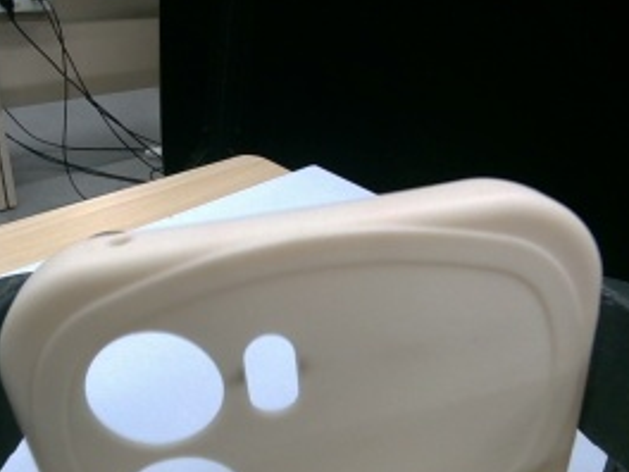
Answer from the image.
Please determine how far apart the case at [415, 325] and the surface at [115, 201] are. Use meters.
0.471
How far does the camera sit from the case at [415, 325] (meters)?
0.077
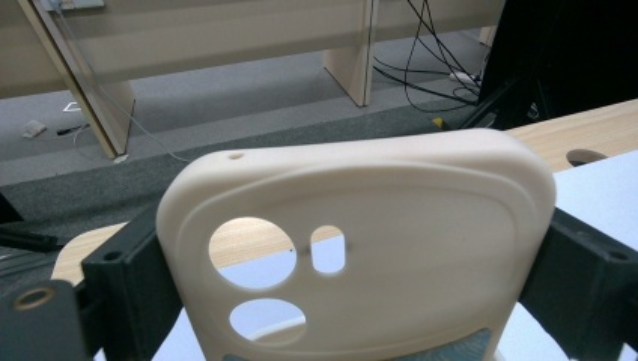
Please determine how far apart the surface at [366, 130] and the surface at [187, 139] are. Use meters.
0.875
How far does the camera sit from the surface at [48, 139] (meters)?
1.619
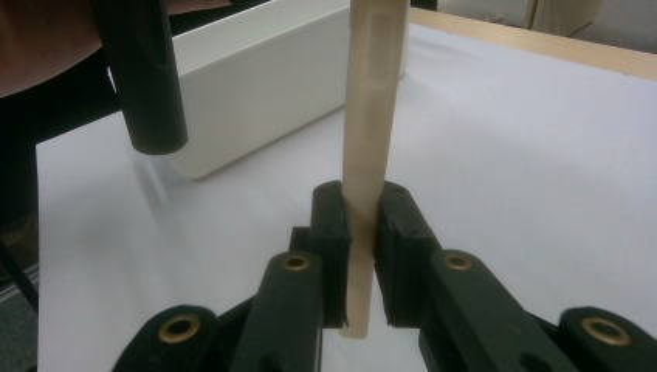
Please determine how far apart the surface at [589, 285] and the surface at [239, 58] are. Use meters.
0.272
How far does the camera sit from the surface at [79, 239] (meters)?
0.277
